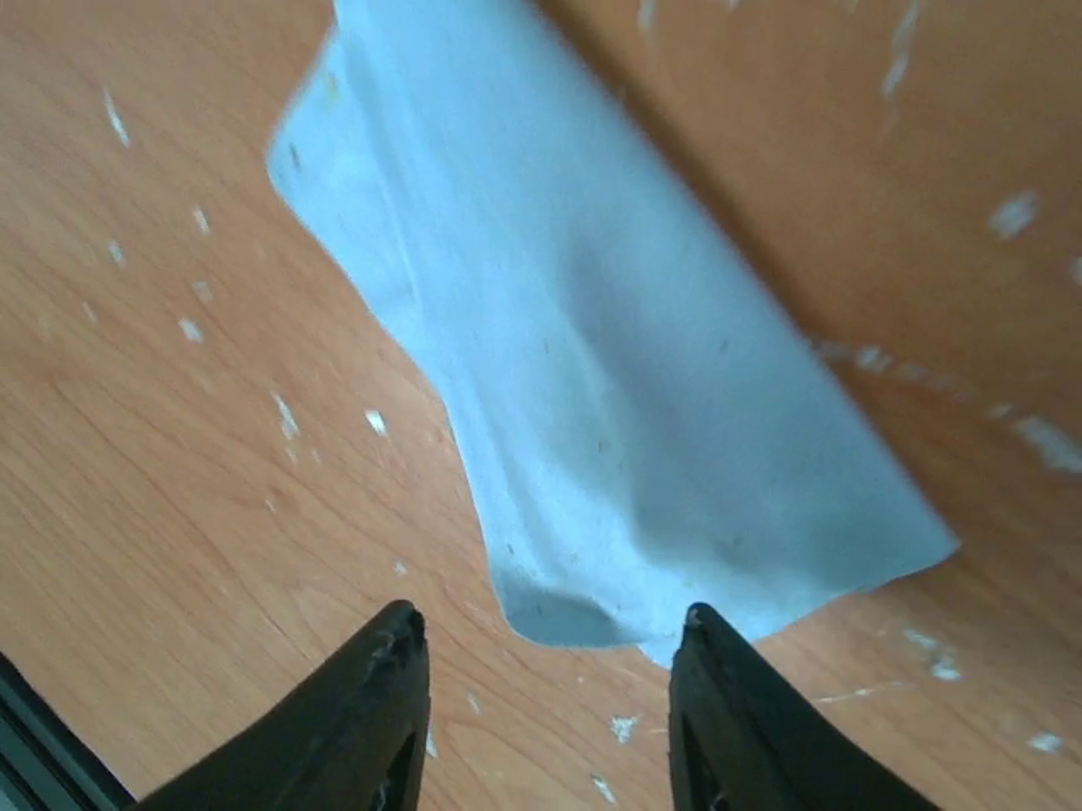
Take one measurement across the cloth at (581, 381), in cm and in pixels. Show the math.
Physical size ≈ 13.5 cm
Opposite edges: (325, 44), (771, 632)
Size in the image = √((771 - 325)² + (632 - 44)²) = 738 px
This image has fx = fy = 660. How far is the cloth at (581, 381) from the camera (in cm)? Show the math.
Distance = focal length × physical size / size in the image = 660 × 13.5 / 738 = 12.1 cm
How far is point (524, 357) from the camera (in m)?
0.12
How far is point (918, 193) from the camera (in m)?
0.09
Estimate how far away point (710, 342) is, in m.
0.11
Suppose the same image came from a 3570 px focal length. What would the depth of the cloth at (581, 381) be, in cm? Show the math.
Distance = focal length × physical size / size in the image = 3570 × 13.5 / 738 = 65.3 cm
